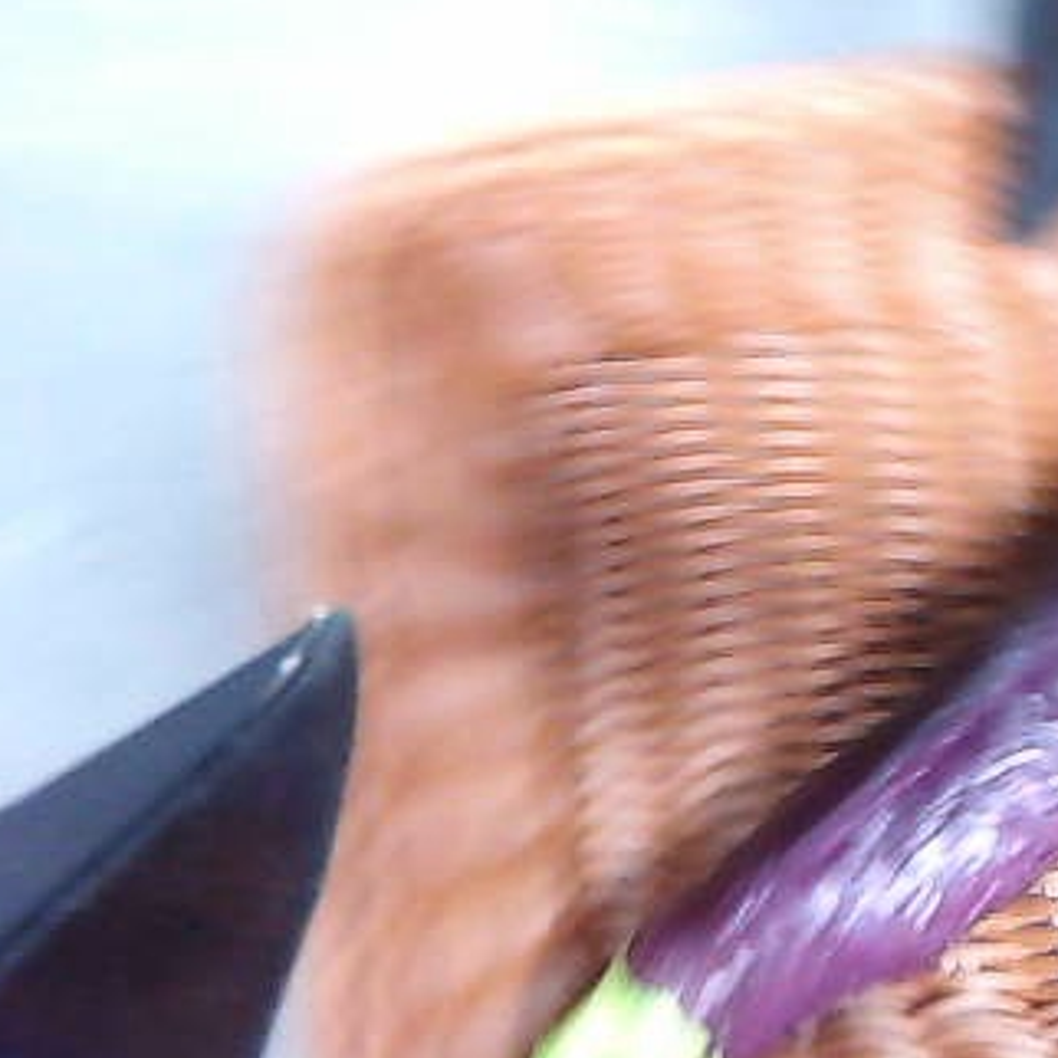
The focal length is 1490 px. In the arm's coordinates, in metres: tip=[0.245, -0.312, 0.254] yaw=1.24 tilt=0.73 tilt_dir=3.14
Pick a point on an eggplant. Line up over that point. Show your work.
Eggplant: pixel (1003, 783)
Where the gripper would land: (940, 751)
Gap right in the picture ≈ 0.010 m
Gap up in the picture ≈ -0.006 m
Picture right, in the arm's axes = (cos(yaw), sin(yaw)) = (cos(1.24), sin(1.24)) = (0.325, 0.946)
Picture up, in the arm's axes = (-sin(yaw), cos(yaw)) = (-0.946, 0.325)
Move = gap right × picture right + gap up × picture up = 0.010 × (0.325, 0.946) + (-0.006) × (-0.946, 0.325) = (0.009, 0.008) m
Goal = tip + move = (0.245, -0.312) + (0.009, 0.008) = (0.254, -0.304) m
Length of the move = √(0.009² + 0.008²) = 0.012 m
Lined up before the move (within 0.02 m)? 0.012 < 0.02, so yes
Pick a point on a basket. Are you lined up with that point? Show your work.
Basket: pixel (645, 418)
Where the gripper would land: (940, 751)
Gap right in the picture ≈ -0.053 m
Gap up in the picture ≈ 0.062 m
Picture right, in the arm's axes = (cos(yaw), sin(yaw)) = (cos(1.24), sin(1.24)) = (0.325, 0.946)
Picture up, in the arm's axes = (-sin(yaw), cos(yaw)) = (-0.946, 0.325)
Move = gap right × picture right + gap up × picture up = -0.053 × (0.325, 0.946) + 0.062 × (-0.946, 0.325) = (-0.076, -0.030) m
Goal = tip + move = (0.245, -0.312) + (-0.076, -0.030) = (0.169, -0.342) m
Length of the move = √((-0.076)² + (-0.030)²) = 0.082 m
Lined up (within 0.02 m)? 0.082 ≥ 0.02, so no
